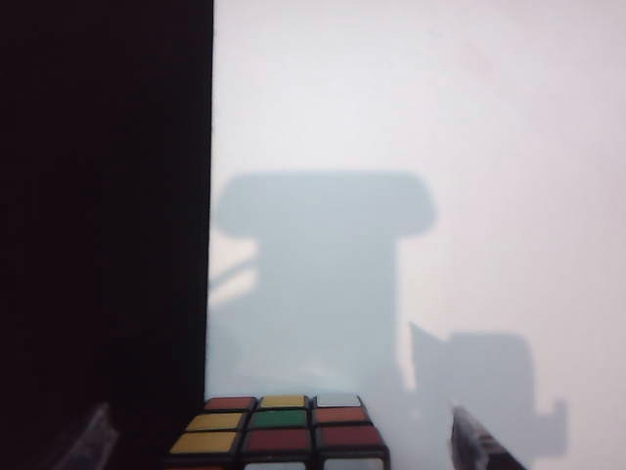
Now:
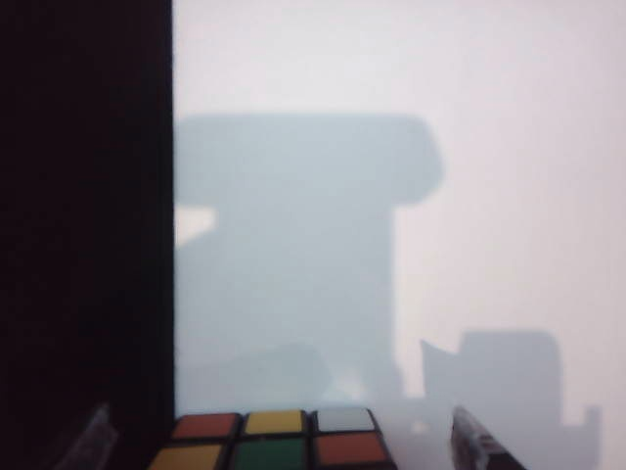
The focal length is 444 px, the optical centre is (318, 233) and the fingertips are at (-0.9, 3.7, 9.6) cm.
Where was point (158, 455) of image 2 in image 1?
[190, 424]
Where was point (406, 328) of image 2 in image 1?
[404, 330]
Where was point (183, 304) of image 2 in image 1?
[215, 310]
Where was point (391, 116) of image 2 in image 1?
[389, 171]
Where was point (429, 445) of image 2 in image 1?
[418, 428]
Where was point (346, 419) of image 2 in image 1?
[340, 401]
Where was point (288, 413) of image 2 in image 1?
[294, 397]
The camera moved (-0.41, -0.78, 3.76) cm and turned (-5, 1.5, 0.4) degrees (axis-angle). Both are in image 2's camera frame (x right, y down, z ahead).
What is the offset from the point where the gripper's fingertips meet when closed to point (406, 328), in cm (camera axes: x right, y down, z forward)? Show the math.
In image 1: (404, 330)
Lens distortion: small
Without the rotation = (404, 330) rotated by (5, -1.5, -0.4) degrees = (391, 289)
Parallax in y = 289 - 328 = -39 px
Pixels from centre = 289 - 233 = 56 px
Depth = (focal length · move down - pixels from centre · move ahead) / parallax = (444 · (-0.78) - 56 · 3.76) / (-39) = (-346.32 - 210.56) / (-39) = -556.88 / (-39) = 14.3 cm
Right of the camera = (x - centre x) · depth / focal length = (406 - 318) · 14.3 / 444 = 2.8 cm
Down from the camera = (y - centre y) · depth / focal length = (328 - 233) · 14.3 / 444 = 3.1 cm
From the fingertips = (right, down, depth) - fingertips = (2.8, 3.1, 14.3) - (-0.9, 3.7, 9.6) = (3.7, -0.6, 4.7) cm
Between the fingers? no
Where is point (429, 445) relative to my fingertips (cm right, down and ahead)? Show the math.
In image 1: (418, 428)
Lens distortion: small
Without the rotation = (418, 428) rotated by (5, -1.5, -0.4) degrees = (404, 382)
Parallax in y = 382 - 445 = -63 px
Pixels from centre = 382 - 233 = 149 px
Depth = (focal length · move down - pixels from centre · move ahead) / parallax = (444 · (-0.78) - 149 · 3.76) / (-63) = (-346.32 - 560.24) / (-63) = -906.56 / (-63) = 14.4 cm
Right of the camera = (x - centre x) · depth / focal length = (429 - 318) · 14.4 / 444 = 3.6 cm
Down from the camera = (y - centre y) · depth / focal length = (445 - 233) · 14.4 / 444 = 6.9 cm
From the fingertips = (right, down, depth) - fingertips = (3.6, 6.9, 14.4) - (-0.9, 3.7, 9.6) = (4.5, 3.2, 4.8) cm
Between the fingers? no
